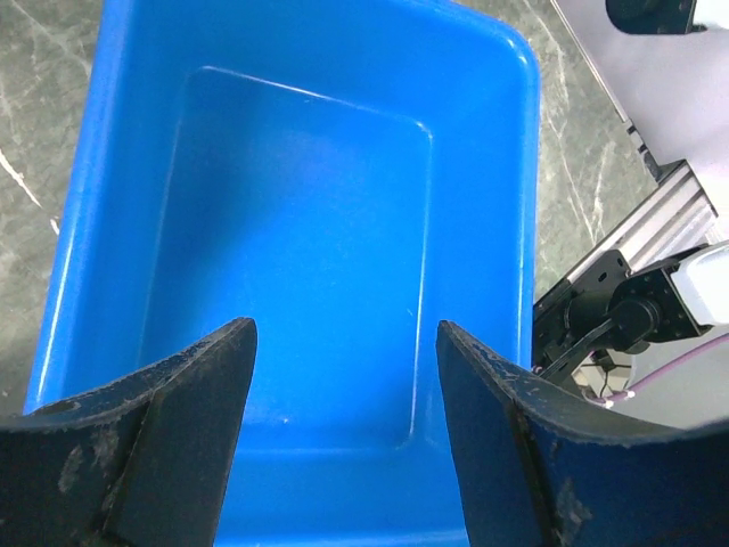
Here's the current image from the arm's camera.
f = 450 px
* **the spot at (90, 340) camera depth:** 10.0 inches.
* **the spot at (628, 112) observed depth:** 23.8 inches.
* **depth at the blue plastic bin near (309, 171):** 16.3 inches.
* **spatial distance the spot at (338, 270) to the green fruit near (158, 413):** No green fruit in this image.
